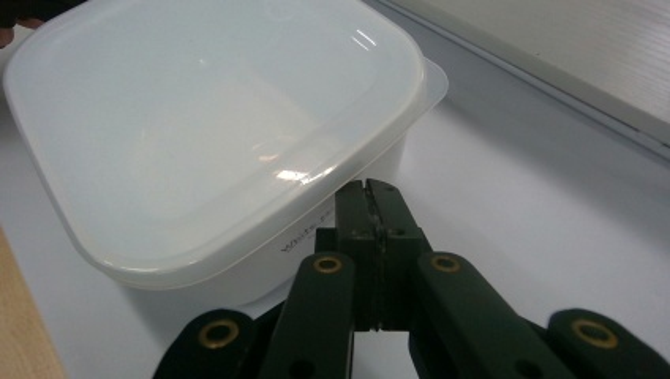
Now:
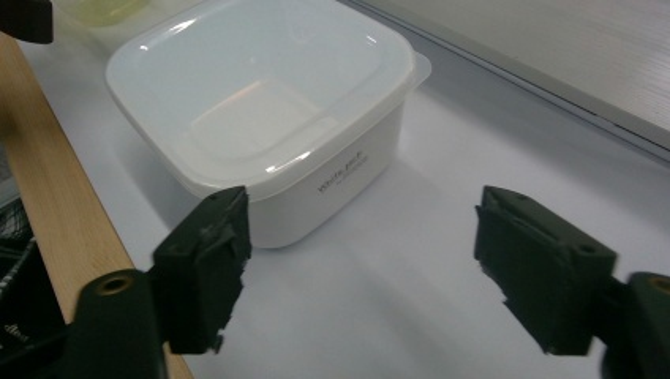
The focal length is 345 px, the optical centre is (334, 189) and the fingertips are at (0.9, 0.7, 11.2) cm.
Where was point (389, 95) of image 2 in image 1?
[389, 125]
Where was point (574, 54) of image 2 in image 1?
[610, 49]
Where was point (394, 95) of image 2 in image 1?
[396, 125]
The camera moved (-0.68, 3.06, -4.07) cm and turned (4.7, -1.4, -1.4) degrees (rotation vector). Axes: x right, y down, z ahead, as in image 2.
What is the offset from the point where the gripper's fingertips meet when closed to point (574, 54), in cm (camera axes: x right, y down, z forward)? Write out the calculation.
Same point in image 1: (610, 49)
Lens distortion: small
Corrected for the turn = (610, 49) rotated by (-4.7, 1.4, 1.4) degrees = (619, 85)
Shift in x = 619 - 574 = 45 px
Pixels from centre = 619 - 334 = 285 px
Depth = (focal length * move right - pixels from centre * move ahead) / shift = (345 * (-0.68) - 285 * (-4.07)) / 45 = (-234.6 - (-1159.95)) / 45 = 925.35 / 45 = 20.6 cm
Right of the camera ≈ 14.5 cm
Down from the camera ≈ -8.2 cm
From the fingertips = (right, down, depth) - fingertips = (14.5, -8.2, 20.6) - (0.9, 0.7, 11.2) = (13.6, -8.9, 9.4) cm
Between the fingers? no
